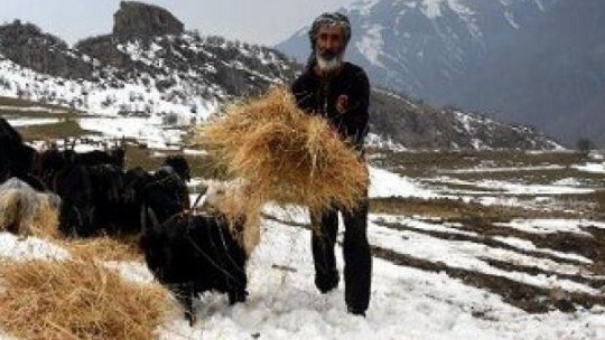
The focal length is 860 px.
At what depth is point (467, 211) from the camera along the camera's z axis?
26888 mm

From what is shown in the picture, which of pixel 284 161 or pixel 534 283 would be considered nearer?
pixel 284 161

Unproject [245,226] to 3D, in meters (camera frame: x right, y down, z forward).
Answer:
(-0.51, 0.51, 7.89)

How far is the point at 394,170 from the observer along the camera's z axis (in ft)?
223

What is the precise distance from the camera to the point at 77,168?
378 inches

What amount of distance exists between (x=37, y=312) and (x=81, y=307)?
12.0 inches

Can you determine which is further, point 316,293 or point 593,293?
point 593,293

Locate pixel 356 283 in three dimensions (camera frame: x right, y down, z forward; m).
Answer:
(0.51, 1.07, 8.20)

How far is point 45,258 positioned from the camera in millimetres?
7176

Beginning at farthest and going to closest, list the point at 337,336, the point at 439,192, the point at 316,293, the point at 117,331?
1. the point at 439,192
2. the point at 316,293
3. the point at 337,336
4. the point at 117,331

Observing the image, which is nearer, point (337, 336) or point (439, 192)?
point (337, 336)

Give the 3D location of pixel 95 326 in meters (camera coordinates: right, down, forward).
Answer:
(-1.45, 1.10, 6.10)

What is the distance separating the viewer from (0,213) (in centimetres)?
860

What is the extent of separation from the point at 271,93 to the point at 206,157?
0.96 meters

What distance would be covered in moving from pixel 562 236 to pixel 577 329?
859cm

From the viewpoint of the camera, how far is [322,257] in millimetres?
8851

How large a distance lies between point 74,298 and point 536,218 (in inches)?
776

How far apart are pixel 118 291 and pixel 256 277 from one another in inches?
102

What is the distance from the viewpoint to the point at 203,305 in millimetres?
7779

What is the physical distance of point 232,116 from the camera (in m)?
8.04

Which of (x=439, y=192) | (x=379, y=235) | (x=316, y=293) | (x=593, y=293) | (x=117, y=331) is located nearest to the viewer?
(x=117, y=331)

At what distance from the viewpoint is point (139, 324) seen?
21.2 feet

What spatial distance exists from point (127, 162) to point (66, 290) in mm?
36412
